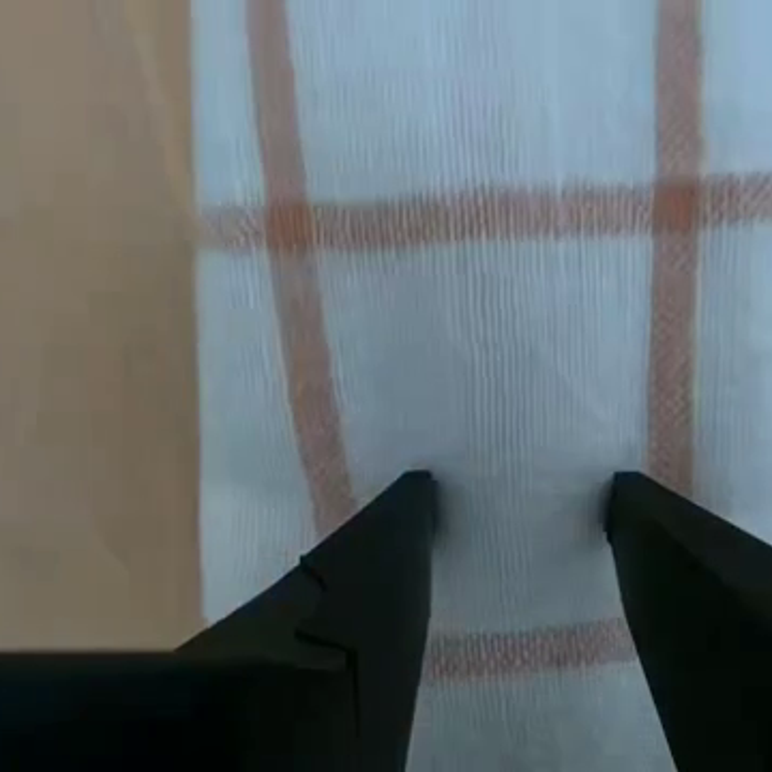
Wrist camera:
Estimate how much forward motion is left before the fingertips come level with the cloth near <509, 408>. Use metres. Digits only.
=> 0.011
how far should the hand go to the side and up or down to be in front of the cloth near <509, 408>
Use metres.
=> left by 0.002, up by 0.012
